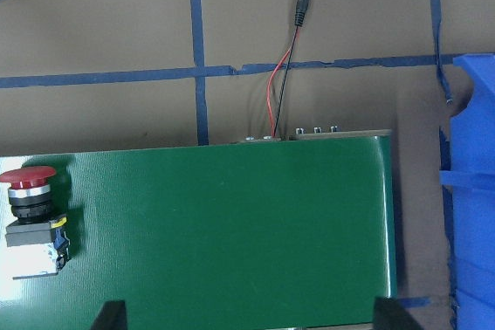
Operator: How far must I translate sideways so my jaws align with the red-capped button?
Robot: 0.154 m to the left
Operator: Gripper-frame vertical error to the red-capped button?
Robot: 0.030 m up
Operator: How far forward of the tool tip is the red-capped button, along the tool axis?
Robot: about 0.147 m
